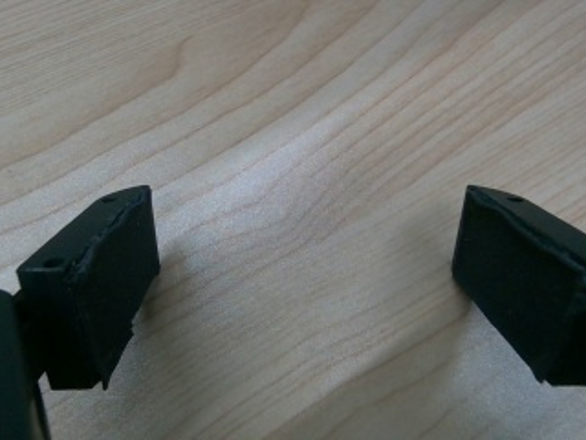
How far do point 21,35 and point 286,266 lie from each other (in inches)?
4.91

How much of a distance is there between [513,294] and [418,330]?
0.089ft

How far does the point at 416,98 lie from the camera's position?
0.13 metres

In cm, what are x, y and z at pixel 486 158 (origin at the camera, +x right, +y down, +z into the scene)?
(5.8, -1.9, 12.2)

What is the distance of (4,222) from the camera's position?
4.19 inches

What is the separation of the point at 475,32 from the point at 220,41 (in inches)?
3.56

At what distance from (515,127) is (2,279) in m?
0.15

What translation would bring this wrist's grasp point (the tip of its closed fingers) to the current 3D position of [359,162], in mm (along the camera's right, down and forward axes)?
(19, -13, 11)

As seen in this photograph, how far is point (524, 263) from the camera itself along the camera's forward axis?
0.08 metres

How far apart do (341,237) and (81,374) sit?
6.9 cm

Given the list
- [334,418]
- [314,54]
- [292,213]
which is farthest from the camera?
[314,54]

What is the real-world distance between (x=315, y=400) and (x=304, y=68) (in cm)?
10.1

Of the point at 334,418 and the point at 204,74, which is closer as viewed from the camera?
the point at 334,418

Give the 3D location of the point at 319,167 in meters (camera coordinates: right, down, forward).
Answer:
(0.008, -0.015, 0.118)

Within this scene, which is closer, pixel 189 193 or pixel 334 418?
pixel 334 418

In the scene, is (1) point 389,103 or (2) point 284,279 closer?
(2) point 284,279

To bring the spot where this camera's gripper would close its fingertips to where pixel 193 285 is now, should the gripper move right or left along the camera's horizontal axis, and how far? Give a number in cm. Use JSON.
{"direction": "left", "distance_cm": 2.7}

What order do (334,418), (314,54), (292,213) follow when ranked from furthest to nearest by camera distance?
1. (314,54)
2. (292,213)
3. (334,418)

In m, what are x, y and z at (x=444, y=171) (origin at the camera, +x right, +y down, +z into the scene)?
(0.045, -0.014, 0.119)

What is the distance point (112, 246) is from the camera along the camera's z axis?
7.3cm

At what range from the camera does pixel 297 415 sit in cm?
9.0

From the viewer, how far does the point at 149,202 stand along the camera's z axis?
89 millimetres

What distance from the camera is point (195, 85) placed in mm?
129

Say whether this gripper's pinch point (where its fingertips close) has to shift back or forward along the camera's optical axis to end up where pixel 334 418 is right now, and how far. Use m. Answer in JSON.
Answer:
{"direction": "back", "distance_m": 0.018}

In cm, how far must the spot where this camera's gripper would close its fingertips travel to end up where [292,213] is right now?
0.5

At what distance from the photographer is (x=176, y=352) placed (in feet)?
0.31

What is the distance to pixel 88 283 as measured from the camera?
0.06m
